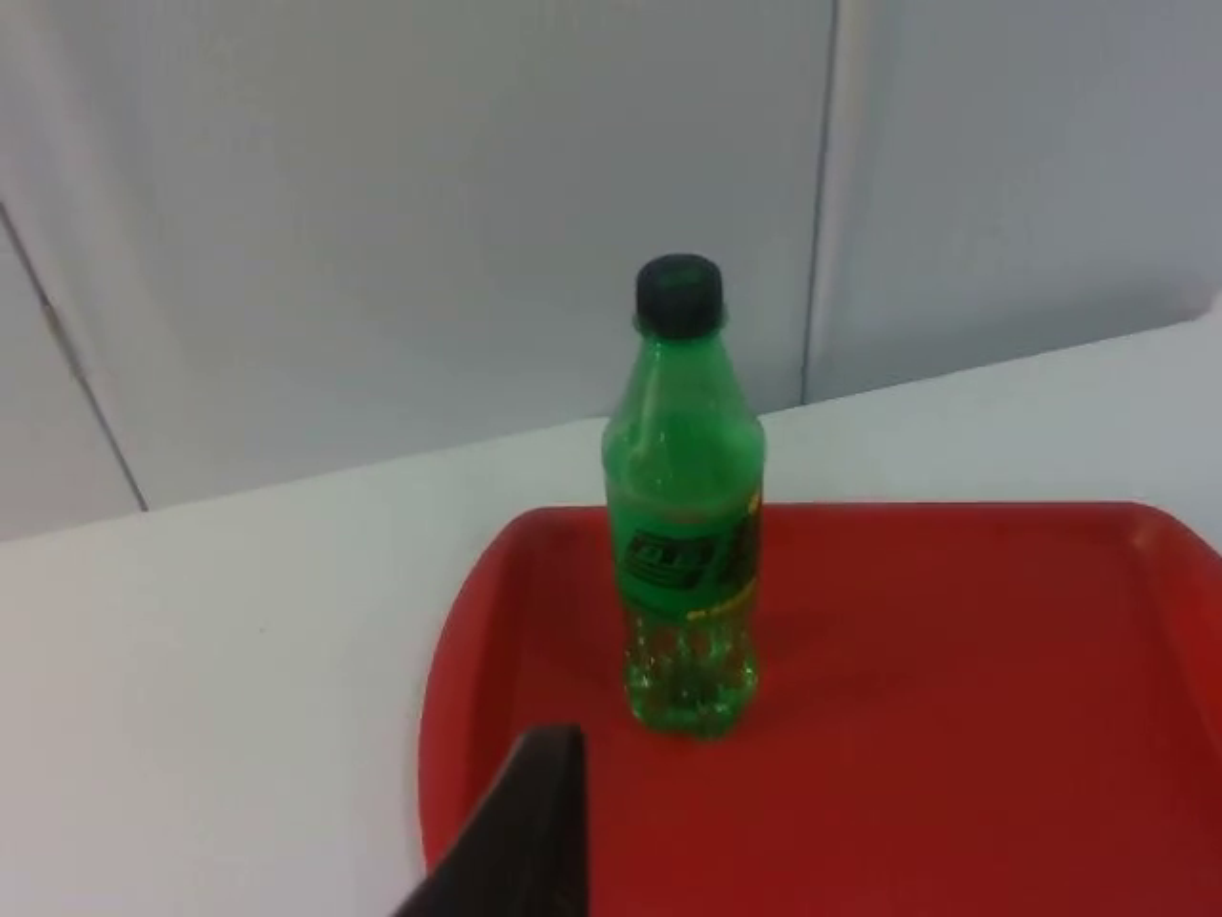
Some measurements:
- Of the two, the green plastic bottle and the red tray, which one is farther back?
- the red tray
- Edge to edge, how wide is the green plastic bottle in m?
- around 0.06 m
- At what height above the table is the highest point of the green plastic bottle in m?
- around 0.24 m
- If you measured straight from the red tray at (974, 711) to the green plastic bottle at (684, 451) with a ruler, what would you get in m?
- around 0.22 m
